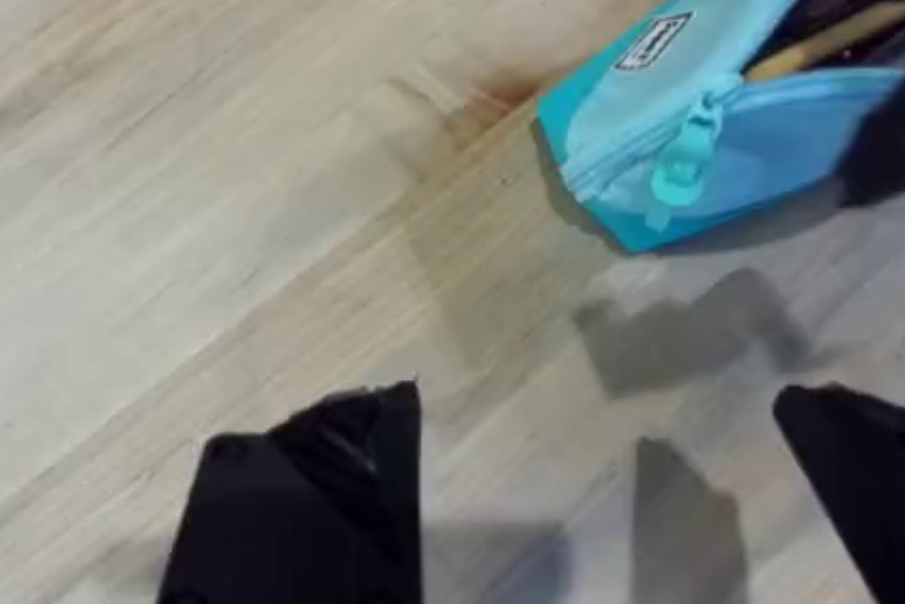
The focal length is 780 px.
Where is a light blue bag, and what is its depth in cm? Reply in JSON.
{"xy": [684, 145], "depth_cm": 25.8}
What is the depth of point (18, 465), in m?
0.284
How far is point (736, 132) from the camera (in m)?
0.265
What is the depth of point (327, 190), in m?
0.324
